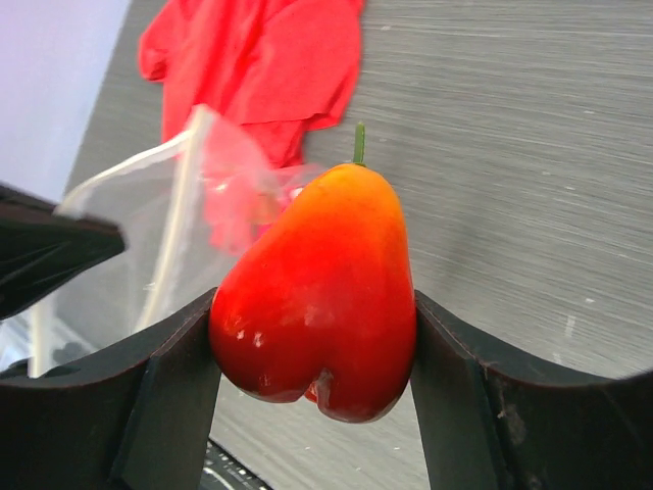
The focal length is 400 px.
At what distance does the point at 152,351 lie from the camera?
0.283ft

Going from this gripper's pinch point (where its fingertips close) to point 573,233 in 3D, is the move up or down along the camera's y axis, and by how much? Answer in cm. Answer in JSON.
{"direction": "up", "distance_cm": 3.1}

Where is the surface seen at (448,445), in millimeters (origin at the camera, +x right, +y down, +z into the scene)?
(31, 47, 95)

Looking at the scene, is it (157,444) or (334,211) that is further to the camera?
(334,211)

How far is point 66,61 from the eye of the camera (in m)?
0.63

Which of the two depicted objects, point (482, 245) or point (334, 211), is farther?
point (482, 245)

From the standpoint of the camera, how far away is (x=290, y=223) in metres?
0.12

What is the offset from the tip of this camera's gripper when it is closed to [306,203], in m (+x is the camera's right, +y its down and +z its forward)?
(-0.002, -0.032, -0.027)

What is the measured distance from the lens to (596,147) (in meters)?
0.32

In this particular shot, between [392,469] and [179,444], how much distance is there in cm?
31.9

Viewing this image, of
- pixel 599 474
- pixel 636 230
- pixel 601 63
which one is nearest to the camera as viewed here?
pixel 599 474

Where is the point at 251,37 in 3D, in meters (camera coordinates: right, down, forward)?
(-0.081, -0.248, 0.465)

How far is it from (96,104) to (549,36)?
64.4 cm

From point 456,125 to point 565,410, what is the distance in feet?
1.19

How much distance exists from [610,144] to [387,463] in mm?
329

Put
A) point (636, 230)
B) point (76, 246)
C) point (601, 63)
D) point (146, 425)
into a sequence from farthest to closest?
point (601, 63), point (636, 230), point (76, 246), point (146, 425)

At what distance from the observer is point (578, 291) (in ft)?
1.02

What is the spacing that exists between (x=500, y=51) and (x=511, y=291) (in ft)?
0.71

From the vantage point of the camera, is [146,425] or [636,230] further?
[636,230]

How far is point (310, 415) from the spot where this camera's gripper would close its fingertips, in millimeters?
294

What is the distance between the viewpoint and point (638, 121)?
307mm

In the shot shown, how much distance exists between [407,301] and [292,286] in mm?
35

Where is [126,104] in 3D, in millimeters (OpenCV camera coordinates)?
(-300, -223, 611)

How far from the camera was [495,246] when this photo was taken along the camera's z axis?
343 millimetres

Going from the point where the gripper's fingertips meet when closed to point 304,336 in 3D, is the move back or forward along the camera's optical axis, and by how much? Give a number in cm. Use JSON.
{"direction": "back", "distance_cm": 4.8}

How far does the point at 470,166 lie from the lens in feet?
1.19

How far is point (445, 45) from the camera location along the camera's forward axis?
38.7 centimetres
